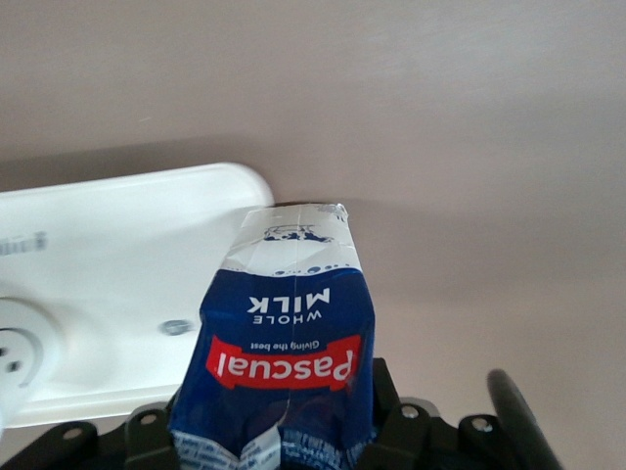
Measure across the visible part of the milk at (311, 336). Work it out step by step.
Actual span ~ 6.2 cm
Edges: (198, 336), (374, 336)
Span in the image = 374 - 198 = 176 px
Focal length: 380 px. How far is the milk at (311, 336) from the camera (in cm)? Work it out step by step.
Depth = focal length * actual span / span in the image = 380 * 6.2 / 176 = 13.4 cm
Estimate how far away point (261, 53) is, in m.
0.269
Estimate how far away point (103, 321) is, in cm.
33.1
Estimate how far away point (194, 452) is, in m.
0.102
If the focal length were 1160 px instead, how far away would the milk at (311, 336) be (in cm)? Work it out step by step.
Depth = focal length * actual span / span in the image = 1160 * 6.2 / 176 = 40.9 cm
